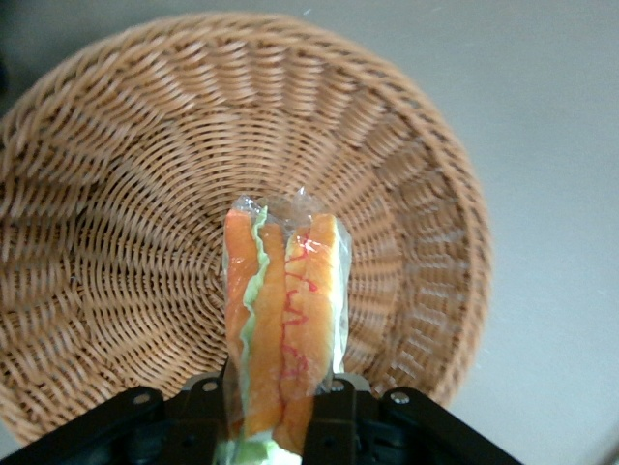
how far away is point (545, 65) from the sandwich at (286, 310)
Tell me briefly. -> About 27.4 cm apart.
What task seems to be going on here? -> The gripper seems to be putting a wrapped food item into a woven basket or taking it out.
What's the length of the vector from point (570, 179) to point (410, 356)? Tell me briefly. -> roughly 18.6 cm
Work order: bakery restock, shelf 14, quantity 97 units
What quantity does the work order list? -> 97 units
How far is point (417, 60) from where the picture was taken? Tell me briefly. -> It's about 25.6 cm away.
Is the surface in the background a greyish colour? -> Yes, the background surface is a plain grey.
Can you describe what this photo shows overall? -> A round, tan woven basket sits on a plain grey surface. In front of it, a black gripper holds a sandwich-like item in clear plastic, with orange-brown bread, a green frilly strip and a red squiggle.
Is the sandwich at (286, 310) more remote from the camera than point (401, 238)? Answer yes or no. -> no
